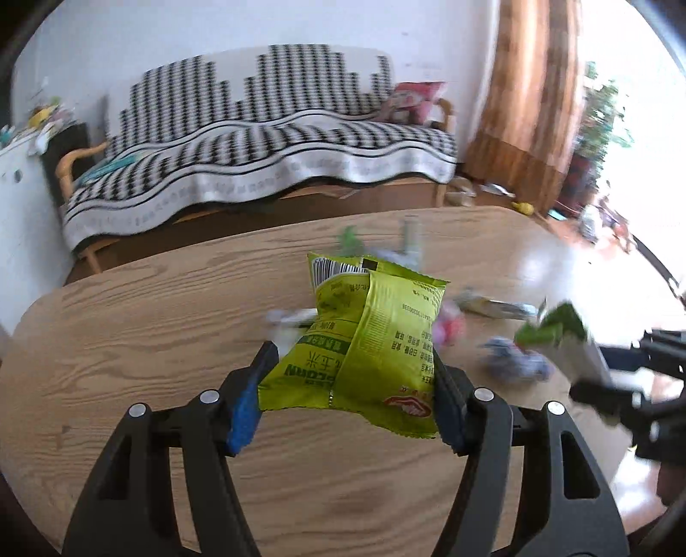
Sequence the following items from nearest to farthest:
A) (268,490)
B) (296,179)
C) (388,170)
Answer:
(268,490)
(296,179)
(388,170)

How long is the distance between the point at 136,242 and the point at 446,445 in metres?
1.018

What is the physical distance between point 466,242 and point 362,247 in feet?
0.592

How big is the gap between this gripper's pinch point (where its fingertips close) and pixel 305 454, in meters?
0.112

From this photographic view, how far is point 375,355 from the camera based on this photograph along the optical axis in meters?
0.090

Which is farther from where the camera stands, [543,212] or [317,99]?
[543,212]

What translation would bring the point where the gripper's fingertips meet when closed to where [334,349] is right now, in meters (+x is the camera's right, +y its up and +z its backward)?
(-0.003, 0.009, 0.039)

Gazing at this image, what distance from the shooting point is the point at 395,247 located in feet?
1.221

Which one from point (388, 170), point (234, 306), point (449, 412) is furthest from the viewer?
point (388, 170)

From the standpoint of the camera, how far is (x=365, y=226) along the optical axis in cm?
41.5

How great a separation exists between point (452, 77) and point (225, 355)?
223.7 centimetres

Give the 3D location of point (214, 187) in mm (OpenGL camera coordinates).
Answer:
(-412, 286, -728)

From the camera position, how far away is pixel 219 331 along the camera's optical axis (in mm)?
251

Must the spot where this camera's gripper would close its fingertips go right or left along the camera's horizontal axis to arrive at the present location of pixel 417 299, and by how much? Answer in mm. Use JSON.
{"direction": "right", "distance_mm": 30}

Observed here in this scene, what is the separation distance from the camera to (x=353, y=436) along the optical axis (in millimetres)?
183

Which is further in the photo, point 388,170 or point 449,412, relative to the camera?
point 388,170

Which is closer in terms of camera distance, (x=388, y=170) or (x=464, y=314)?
(x=464, y=314)

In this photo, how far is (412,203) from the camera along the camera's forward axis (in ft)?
4.795

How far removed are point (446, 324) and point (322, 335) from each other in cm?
17.1

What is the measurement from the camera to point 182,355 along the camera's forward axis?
0.736 ft

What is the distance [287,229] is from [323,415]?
0.288 metres

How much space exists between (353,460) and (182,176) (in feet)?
2.799

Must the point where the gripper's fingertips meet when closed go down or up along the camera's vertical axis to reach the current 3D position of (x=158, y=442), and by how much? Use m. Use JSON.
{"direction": "down", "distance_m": 0.017}

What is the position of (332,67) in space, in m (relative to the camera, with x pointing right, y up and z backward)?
(-0.061, 1.113, -1.069)

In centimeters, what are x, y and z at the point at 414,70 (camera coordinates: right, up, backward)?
(48.3, 143.5, -136.1)

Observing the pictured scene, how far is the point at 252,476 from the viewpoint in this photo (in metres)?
0.150

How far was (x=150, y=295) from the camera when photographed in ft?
0.918
